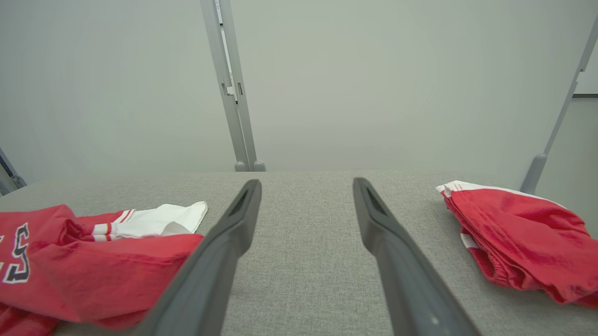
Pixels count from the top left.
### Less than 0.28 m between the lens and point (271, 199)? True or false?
False.

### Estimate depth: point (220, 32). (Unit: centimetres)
64.2 cm.

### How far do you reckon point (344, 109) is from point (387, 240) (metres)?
0.671 m.

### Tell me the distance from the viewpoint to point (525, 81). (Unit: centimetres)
61.7 cm.

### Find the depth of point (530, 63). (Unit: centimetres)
59.6 cm.

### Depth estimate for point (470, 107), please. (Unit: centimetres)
66.5 cm.

